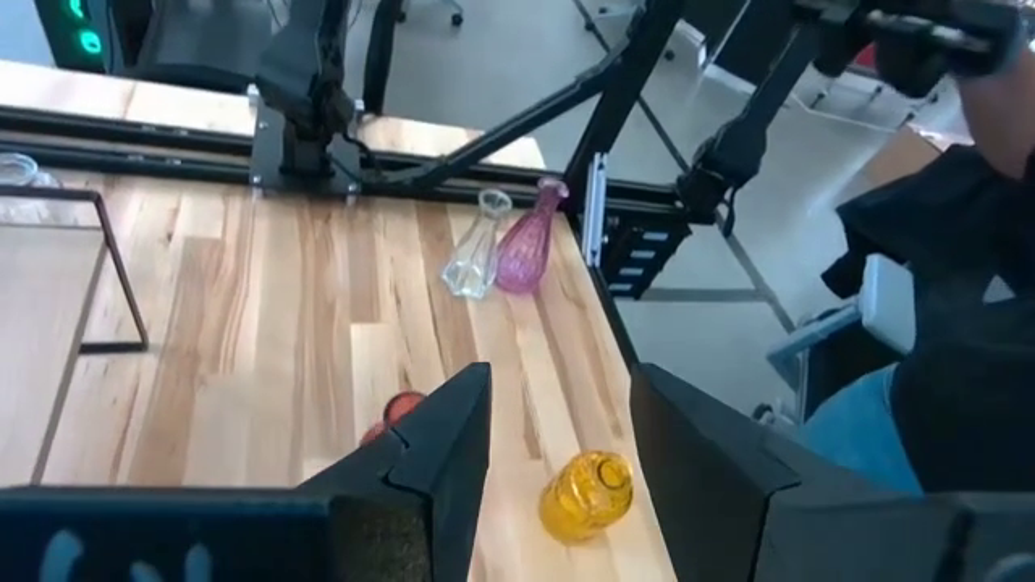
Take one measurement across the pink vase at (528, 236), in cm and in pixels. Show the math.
Real size ≈ 14.7 cm
Edges: (512, 291), (546, 178)
Size in the image = √((546 − 512)² + (291 − 178)²) = 118 px
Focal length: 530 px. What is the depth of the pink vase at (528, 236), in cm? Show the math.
Depth = focal length × real size / size in the image = 530 × 14.7 / 118 = 66.0 cm
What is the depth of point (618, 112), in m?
0.680
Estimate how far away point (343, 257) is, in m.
0.607
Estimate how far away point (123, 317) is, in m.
0.477
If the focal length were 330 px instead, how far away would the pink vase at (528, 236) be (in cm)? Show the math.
Depth = focal length × real size / size in the image = 330 × 14.7 / 118 = 41.1 cm
